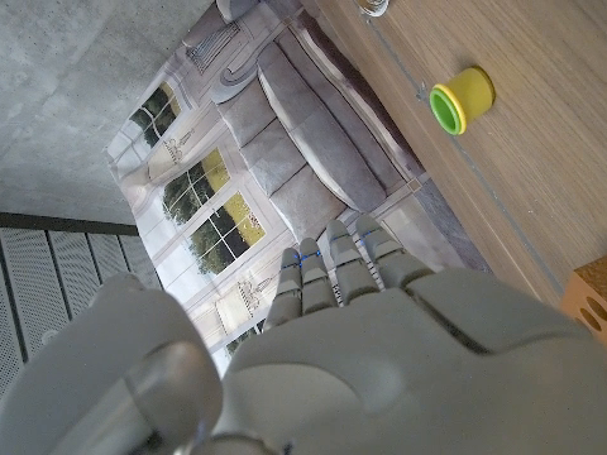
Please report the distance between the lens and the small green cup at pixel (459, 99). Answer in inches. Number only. 12.0
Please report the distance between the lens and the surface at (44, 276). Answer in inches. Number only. 46.9
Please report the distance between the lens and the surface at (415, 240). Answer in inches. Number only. 27.8
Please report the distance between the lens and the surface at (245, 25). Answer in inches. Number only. 35.8
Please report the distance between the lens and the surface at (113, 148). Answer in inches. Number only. 41.4
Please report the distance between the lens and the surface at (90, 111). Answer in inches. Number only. 40.6
